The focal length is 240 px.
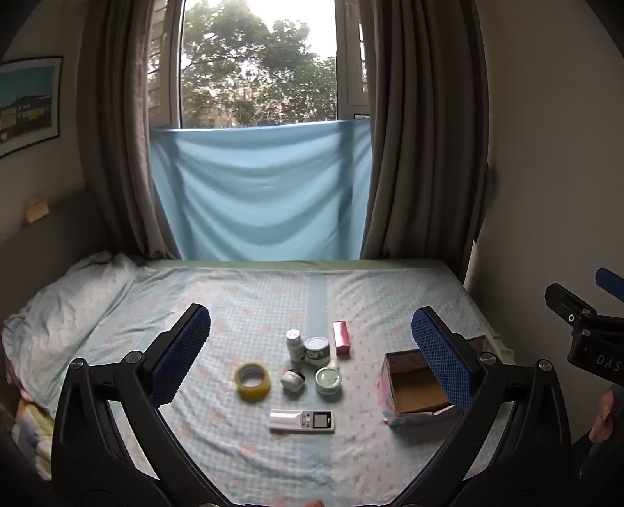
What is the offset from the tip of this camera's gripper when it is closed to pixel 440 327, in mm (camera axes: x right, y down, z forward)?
(56, 4, -41)

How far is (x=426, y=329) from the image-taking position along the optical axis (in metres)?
0.098

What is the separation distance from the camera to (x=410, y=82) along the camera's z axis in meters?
0.751

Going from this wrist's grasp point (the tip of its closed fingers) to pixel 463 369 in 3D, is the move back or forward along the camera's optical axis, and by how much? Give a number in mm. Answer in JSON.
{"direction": "back", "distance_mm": 66}

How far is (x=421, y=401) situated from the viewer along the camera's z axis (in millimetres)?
473

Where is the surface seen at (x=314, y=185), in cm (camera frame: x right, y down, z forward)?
(1.0, -27.3, 118.1)

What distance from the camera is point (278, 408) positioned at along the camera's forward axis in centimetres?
49.5

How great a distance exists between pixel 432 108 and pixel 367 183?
505mm

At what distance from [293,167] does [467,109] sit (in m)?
0.873

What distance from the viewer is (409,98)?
2.570ft

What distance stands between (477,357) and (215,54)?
1.447 m

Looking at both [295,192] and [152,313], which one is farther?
[295,192]

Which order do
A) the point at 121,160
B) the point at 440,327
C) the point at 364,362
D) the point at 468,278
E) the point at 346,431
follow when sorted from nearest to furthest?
the point at 440,327
the point at 346,431
the point at 364,362
the point at 121,160
the point at 468,278

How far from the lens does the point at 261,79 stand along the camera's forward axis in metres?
0.990

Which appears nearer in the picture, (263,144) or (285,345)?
(285,345)

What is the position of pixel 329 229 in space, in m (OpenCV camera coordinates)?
(0.090, -0.054, 1.291)

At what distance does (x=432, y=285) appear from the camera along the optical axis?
891 mm

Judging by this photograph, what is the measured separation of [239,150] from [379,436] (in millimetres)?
1262

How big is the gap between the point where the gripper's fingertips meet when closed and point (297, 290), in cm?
80.7

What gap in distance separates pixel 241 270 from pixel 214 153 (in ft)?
2.015

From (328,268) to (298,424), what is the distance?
0.677m

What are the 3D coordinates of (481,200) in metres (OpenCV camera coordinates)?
(0.762, -0.180, 0.887)

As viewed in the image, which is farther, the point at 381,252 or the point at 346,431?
the point at 381,252

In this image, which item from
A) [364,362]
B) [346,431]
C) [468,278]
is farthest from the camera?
[468,278]

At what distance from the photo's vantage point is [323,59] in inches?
37.17

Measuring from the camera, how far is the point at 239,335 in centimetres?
71.9

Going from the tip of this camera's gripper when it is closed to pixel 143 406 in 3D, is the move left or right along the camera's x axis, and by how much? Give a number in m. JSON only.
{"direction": "left", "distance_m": 0.049}
